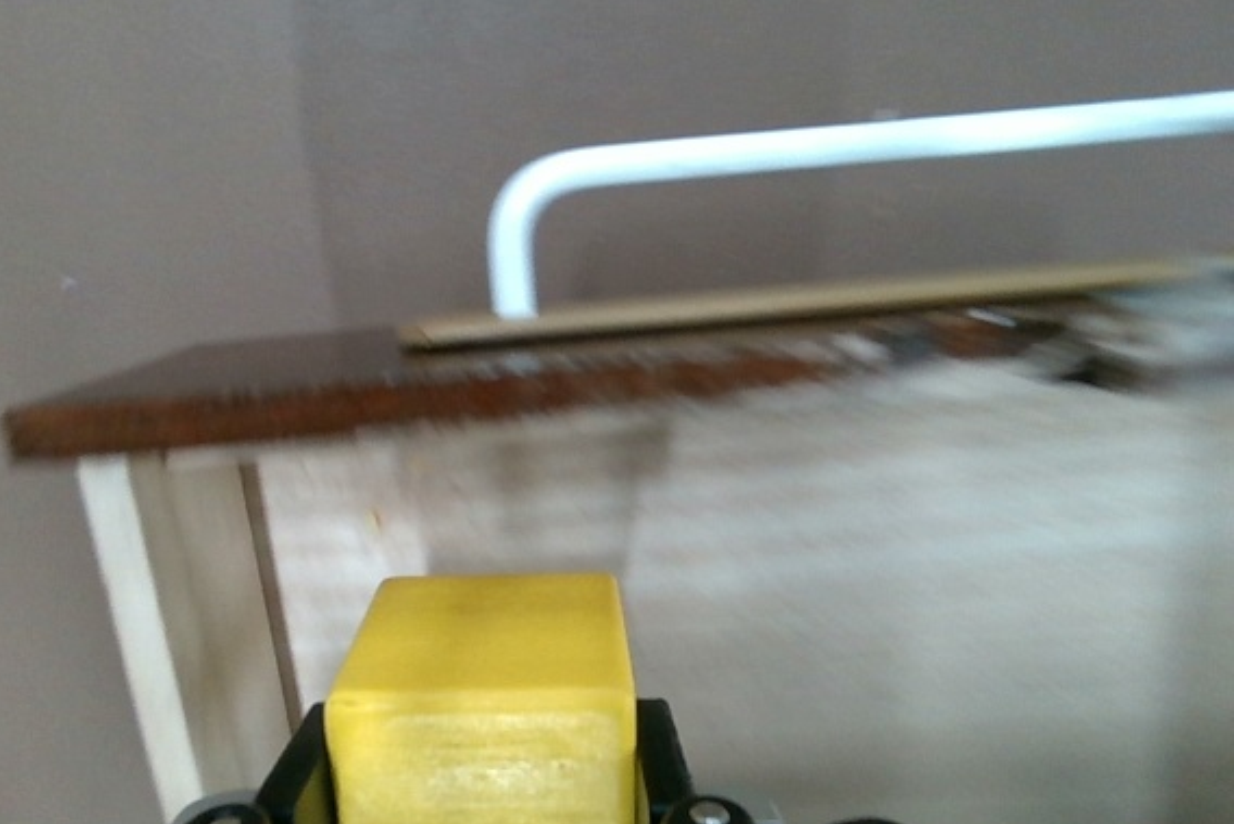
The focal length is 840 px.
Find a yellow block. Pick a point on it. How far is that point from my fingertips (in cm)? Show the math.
Where the fingertips would meet: pixel (488, 740), depth ≈ 16.4 cm
Yellow block: pixel (483, 696), depth ≈ 12.7 cm
Forward = object depth - fingertip depth = 12.7 - 16.4 = -3.7 cm
Right of the fingertips ≈ 0.2 cm
Down from the fingertips ≈ -2.0 cm
Total distance = sqrt(forward^2 + right^2 + down^2) = sqrt((-3.7)^2 + 0.2^2 + (-2.0)^2) = 4.2 cm
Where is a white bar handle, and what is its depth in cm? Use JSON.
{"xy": [570, 170], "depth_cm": 15.1}
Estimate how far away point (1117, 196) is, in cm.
27.2
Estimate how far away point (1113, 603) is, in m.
0.210
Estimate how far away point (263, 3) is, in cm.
25.3
